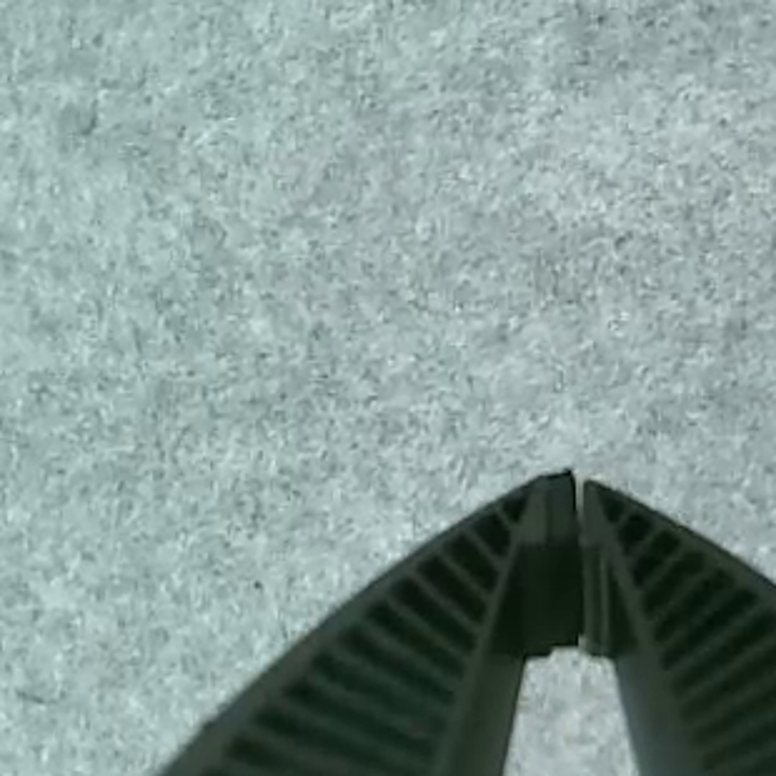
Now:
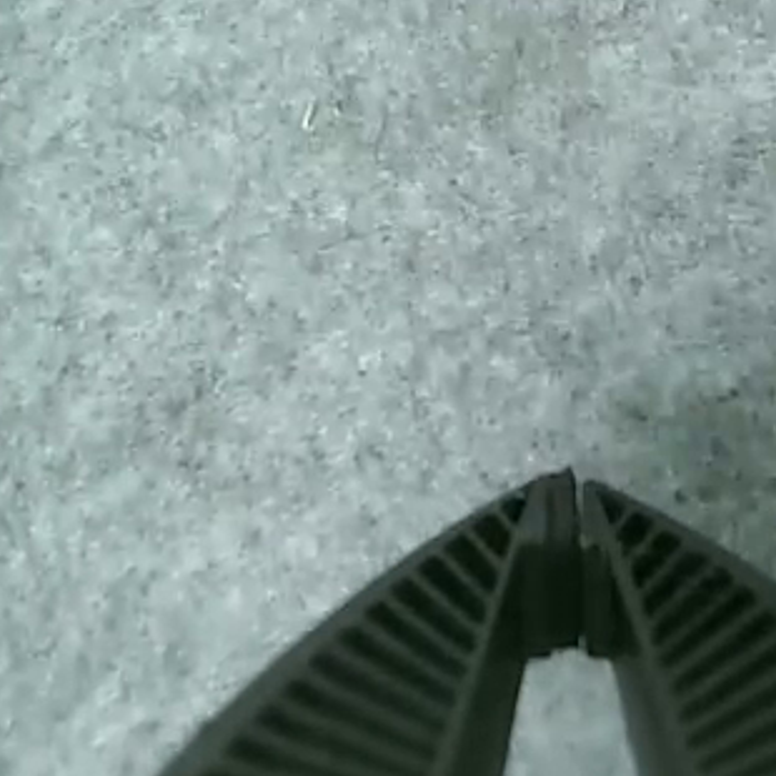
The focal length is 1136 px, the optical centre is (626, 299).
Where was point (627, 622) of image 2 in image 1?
on the gripper
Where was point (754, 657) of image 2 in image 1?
on the gripper
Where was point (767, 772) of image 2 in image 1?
on the gripper
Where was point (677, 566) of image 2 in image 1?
on the gripper
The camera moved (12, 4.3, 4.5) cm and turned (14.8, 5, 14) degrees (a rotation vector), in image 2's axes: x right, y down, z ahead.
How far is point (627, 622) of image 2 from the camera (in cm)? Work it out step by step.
In image 1: it moves with the camera, so can't triangulate
Depth by eye ≈ 10.8 cm
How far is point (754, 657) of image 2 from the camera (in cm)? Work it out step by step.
In image 1: it moves with the camera, so can't triangulate
Depth by eye ≈ 10.0 cm
